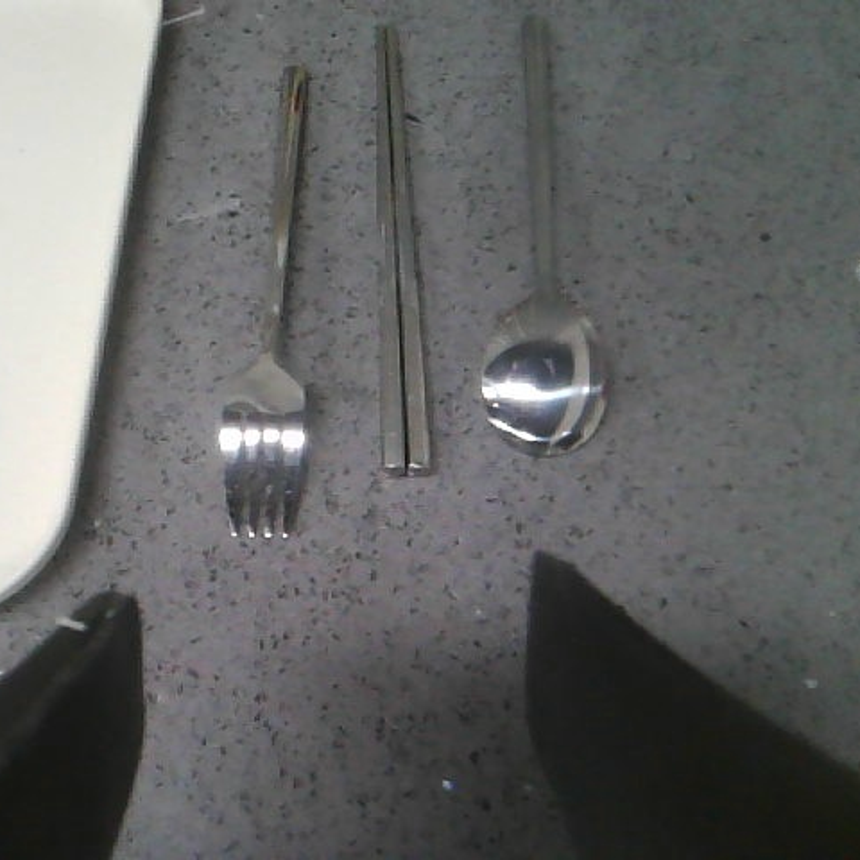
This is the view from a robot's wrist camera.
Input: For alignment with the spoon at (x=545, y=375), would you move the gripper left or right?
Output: right
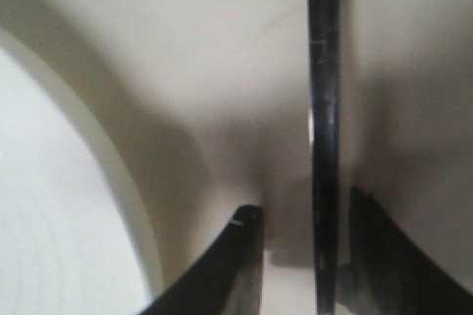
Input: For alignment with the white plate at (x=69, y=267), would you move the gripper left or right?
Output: left
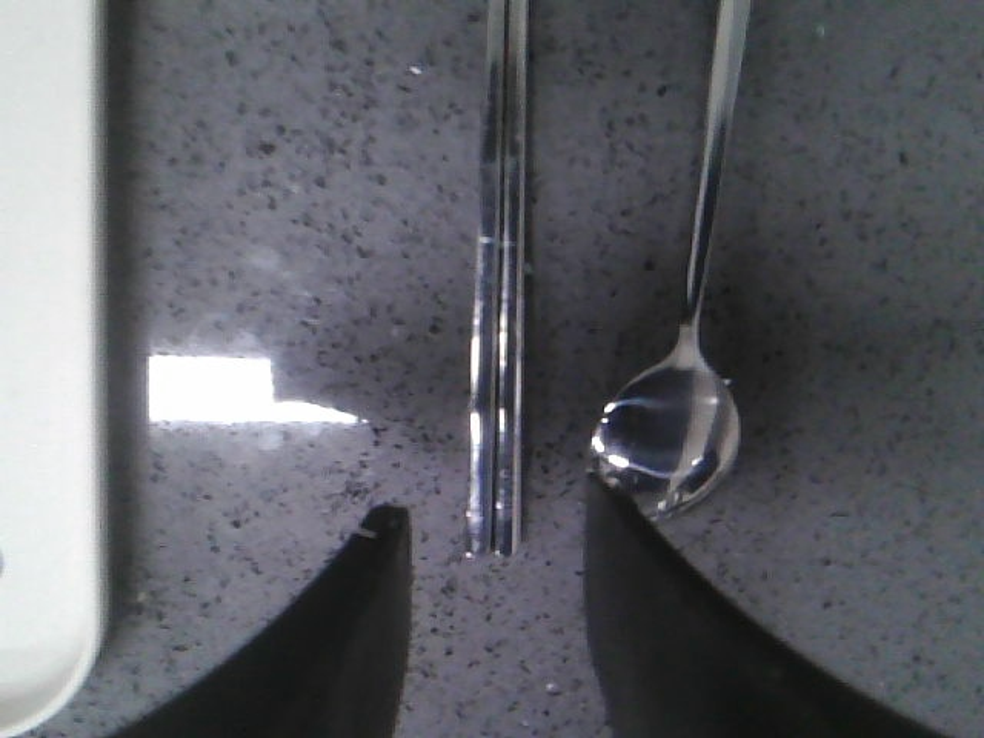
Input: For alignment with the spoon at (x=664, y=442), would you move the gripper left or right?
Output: right
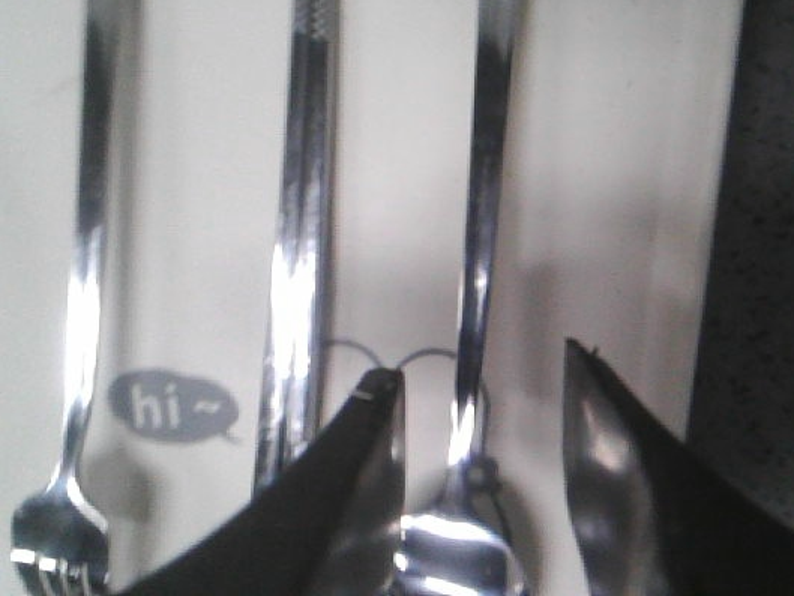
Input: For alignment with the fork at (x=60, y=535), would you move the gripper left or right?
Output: left
